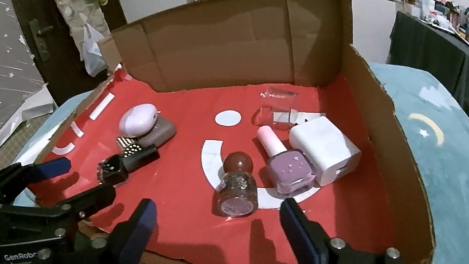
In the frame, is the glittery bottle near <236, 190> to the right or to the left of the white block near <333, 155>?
left

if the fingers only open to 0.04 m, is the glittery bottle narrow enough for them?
yep

